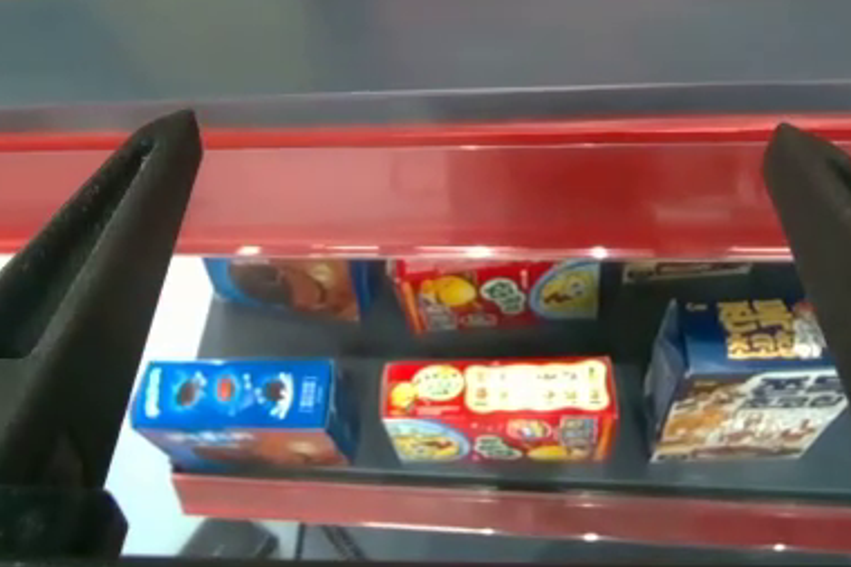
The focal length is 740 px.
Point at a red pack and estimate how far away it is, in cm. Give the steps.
Pixel: (455, 292)
Endpoints: (399, 295), (596, 295)
Span in the image = 596 - 399 = 197 px
True span: about 14.7 cm
Depth = focal length * true span / span in the image = 740 * 14.7 / 197 = 55.2 cm
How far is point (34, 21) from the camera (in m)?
0.23
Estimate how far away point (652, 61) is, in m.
0.20
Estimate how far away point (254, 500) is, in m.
0.52
